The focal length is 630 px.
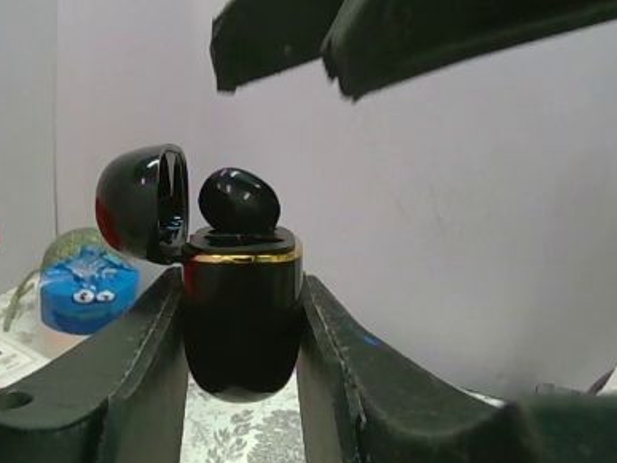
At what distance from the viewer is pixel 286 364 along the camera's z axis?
0.131m

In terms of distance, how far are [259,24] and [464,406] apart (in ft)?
0.380

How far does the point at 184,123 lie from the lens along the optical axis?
865 millimetres

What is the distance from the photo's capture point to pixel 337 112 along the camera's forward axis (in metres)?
0.789

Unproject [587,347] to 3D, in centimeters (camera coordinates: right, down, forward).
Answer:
(32.8, 13.6, 77.4)

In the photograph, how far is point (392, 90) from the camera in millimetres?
758

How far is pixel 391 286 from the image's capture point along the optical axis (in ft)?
2.729

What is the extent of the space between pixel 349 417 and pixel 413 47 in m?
0.076

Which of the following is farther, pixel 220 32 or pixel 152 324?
pixel 220 32

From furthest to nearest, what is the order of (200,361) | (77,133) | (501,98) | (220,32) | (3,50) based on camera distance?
1. (77,133)
2. (3,50)
3. (501,98)
4. (220,32)
5. (200,361)

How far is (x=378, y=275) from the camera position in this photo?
833 mm

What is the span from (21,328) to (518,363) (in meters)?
0.633

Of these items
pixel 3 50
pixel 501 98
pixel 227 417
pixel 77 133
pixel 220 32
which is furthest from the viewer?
pixel 77 133

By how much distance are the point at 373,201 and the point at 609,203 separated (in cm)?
26.4

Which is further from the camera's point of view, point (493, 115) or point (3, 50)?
point (3, 50)

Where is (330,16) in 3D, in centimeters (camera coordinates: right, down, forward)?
(0.6, -5.8, 16.9)

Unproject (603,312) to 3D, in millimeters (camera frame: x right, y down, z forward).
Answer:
(338, 92, 755)

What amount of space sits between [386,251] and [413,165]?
0.118 m

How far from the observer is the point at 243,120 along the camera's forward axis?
83.4 cm

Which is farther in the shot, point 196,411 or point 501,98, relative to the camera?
point 501,98

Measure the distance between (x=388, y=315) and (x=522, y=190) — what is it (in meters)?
0.234

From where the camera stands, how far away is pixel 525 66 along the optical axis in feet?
2.310

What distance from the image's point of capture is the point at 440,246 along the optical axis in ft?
2.610
